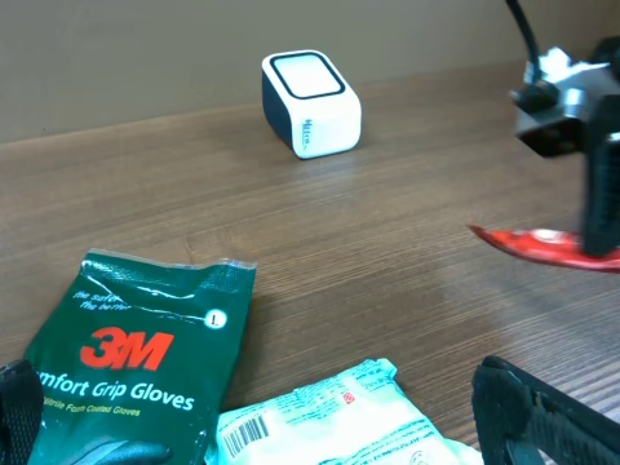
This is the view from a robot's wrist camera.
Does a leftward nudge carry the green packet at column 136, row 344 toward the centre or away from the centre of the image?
away from the centre
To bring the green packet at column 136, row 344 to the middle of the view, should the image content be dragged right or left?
right
